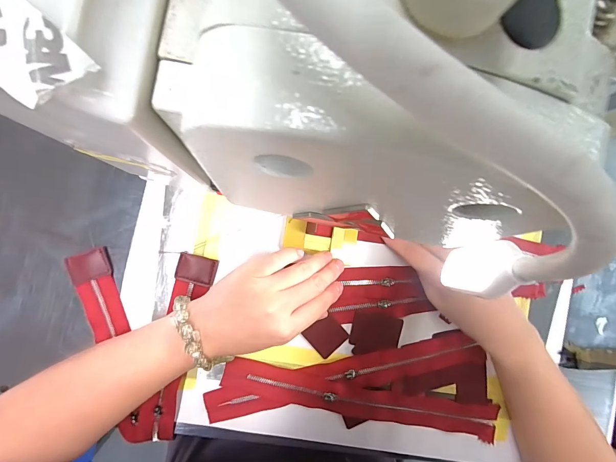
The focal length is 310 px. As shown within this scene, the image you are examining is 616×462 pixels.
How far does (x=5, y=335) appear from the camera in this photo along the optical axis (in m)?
0.282

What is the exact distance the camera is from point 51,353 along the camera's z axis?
0.287 metres

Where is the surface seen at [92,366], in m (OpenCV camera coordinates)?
(-0.172, 0.108, 0.250)

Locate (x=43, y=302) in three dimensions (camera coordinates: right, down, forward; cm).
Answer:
(-24.3, 6.6, 28.8)

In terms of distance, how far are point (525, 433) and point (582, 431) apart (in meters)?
0.045

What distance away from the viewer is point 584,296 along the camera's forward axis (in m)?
0.355

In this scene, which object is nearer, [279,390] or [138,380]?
[138,380]

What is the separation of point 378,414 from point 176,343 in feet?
0.704

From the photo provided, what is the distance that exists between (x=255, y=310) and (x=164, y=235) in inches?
4.95

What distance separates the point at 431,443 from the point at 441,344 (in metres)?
0.106

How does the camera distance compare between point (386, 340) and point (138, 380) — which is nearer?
point (138, 380)

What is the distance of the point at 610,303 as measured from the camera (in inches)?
14.19

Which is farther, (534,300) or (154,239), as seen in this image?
(534,300)

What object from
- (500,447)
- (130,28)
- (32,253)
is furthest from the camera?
(500,447)

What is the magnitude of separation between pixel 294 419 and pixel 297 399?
55 millimetres

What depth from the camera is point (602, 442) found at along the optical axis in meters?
0.283

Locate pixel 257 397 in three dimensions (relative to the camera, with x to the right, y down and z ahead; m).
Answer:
(-0.049, 0.163, 0.306)

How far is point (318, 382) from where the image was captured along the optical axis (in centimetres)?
31.1

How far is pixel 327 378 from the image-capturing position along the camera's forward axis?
1.017 feet

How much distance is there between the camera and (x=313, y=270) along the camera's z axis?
26.2 cm

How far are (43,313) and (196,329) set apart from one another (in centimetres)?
15.9

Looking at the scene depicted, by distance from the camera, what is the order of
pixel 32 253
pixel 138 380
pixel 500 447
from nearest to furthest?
pixel 138 380 → pixel 32 253 → pixel 500 447

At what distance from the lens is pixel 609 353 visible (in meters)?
0.351
